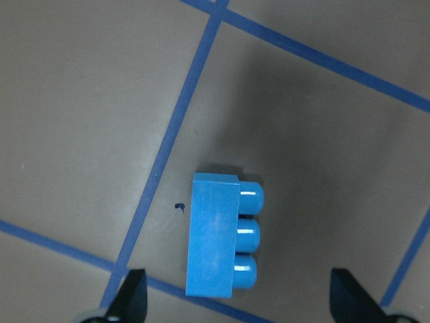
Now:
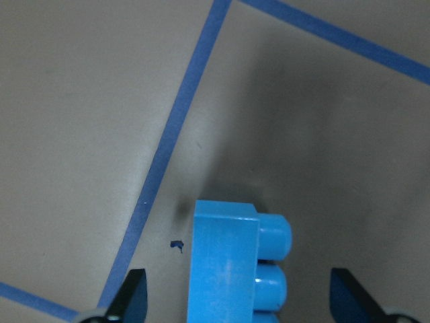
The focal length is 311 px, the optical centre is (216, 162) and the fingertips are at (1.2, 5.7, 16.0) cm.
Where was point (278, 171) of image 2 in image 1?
[256, 150]
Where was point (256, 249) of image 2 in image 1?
[237, 205]
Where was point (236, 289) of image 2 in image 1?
[223, 234]
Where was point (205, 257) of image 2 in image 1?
[201, 211]
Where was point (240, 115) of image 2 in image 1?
[228, 109]
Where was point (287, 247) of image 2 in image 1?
[260, 205]
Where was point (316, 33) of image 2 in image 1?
[283, 47]
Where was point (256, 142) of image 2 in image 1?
[239, 129]
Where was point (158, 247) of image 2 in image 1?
[166, 208]
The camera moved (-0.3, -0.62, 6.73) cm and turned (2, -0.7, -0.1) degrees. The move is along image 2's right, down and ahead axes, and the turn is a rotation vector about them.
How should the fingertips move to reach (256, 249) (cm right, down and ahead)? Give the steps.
Match in image 1: (237, 205)
Lens distortion: small
Without the rotation = (237, 205) rotated by (-2, 0.7, 0.1) degrees = (241, 216)
Disparity in y = 216 - 249 = -33 px
Pixels from centre = 216 - 162 = 54 px
Depth = (focal length · move down - pixels from centre · move ahead) / disparity = (311 · (-0.62) - 54 · 6.73) / (-33) = (-192.82 - 363.42) / (-33) = -556.24 / (-33) = 16.9 cm
Right of the camera = (x - centre x) · depth / focal length = (256 - 216) · 16.9 / 311 = 2.2 cm
Down from the camera = (y - centre y) · depth / focal length = (249 - 162) · 16.9 / 311 = 4.7 cm
From the fingertips = (right, down, depth) - fingertips = (2.2, 4.7, 16.9) - (1.2, 5.7, 16.0) = (1.0, -1.0, 0.9) cm
Between the fingers? maybe
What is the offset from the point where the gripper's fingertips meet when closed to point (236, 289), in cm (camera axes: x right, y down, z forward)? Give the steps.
Match in image 1: (223, 234)
Lens distortion: small
Without the rotation = (223, 234) rotated by (-2, 0.7, 0.1) degrees = (227, 246)
Disparity in y = 246 - 289 = -43 px
Pixels from centre = 246 - 162 = 84 px
Depth = (focal length · move down - pixels from centre · move ahead) / disparity = (311 · (-0.62) - 84 · 6.73) / (-43) = (-192.82 - 565.32) / (-43) = -758.14 / (-43) = 17.6 cm
Right of the camera = (x - centre x) · depth / focal length = (236 - 216) · 17.6 / 311 = 1.1 cm
Down from the camera = (y - centre y) · depth / focal length = (289 - 162) · 17.6 / 311 = 7.2 cm
From the fingertips = (right, down, depth) - fingertips = (1.1, 7.2, 17.6) - (1.2, 5.7, 16.0) = (-0.1, 1.5, 1.6) cm
Between the fingers? maybe
